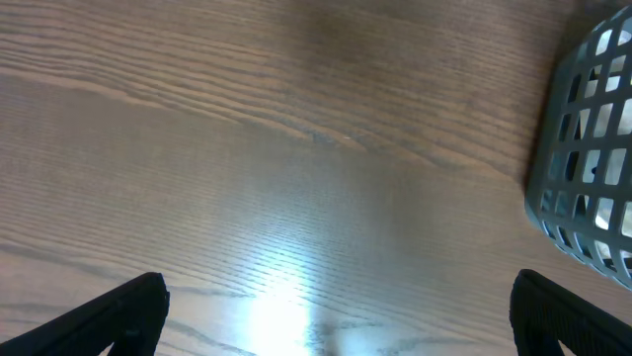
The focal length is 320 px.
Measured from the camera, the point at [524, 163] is 14 inches away.
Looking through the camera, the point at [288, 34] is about 13 inches away.
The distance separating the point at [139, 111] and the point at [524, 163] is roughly 17 inches.
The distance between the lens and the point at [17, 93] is 14 inches.
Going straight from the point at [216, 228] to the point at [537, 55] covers 15 inches.
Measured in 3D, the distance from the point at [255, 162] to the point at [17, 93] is 11 inches.
